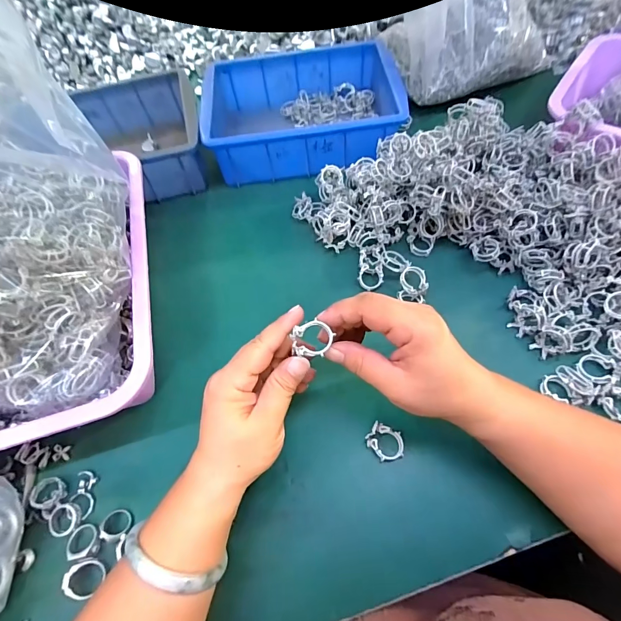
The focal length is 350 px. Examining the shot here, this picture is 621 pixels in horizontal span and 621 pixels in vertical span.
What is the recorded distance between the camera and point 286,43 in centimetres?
55.7

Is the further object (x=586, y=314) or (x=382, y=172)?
(x=382, y=172)

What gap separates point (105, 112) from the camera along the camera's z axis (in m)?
0.50

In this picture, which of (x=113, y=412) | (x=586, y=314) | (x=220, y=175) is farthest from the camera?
(x=220, y=175)

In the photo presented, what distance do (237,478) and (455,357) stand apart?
0.16 meters

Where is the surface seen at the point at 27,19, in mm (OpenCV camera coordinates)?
(-434, -446, 543)

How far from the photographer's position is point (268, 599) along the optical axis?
0.832 ft

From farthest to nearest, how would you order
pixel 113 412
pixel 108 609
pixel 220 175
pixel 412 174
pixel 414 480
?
1. pixel 220 175
2. pixel 412 174
3. pixel 414 480
4. pixel 113 412
5. pixel 108 609

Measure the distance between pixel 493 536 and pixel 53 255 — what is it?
0.38 metres

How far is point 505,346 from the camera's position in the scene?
334 millimetres

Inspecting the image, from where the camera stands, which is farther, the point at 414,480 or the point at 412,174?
the point at 412,174

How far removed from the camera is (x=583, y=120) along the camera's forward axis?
35.7 cm

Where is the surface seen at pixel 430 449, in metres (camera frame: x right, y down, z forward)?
(0.097, 0.113, 0.288)

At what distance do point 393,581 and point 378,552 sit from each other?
0.02m

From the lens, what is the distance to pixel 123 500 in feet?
0.97

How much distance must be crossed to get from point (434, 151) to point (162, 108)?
15.32 inches

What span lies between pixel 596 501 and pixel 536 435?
0.05m

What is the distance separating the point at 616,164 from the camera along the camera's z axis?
33.2cm

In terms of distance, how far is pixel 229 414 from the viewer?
0.23 metres

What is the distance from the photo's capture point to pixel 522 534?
0.855ft

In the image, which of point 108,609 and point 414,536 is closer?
point 108,609

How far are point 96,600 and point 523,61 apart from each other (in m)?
0.71

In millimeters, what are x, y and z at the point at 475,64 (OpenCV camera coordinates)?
(212, -316, 455)
